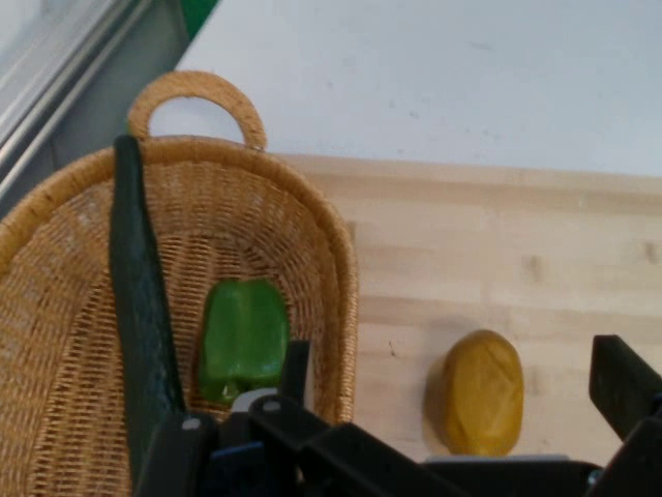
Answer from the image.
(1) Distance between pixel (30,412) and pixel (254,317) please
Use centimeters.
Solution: 17.5 centimeters
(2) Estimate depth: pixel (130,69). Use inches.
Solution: 34.6 inches
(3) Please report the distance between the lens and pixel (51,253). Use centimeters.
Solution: 48.0 centimeters
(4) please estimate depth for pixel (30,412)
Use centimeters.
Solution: 44.1 centimeters
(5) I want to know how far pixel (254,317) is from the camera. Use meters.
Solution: 0.418 meters
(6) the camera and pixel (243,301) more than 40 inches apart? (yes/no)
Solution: no
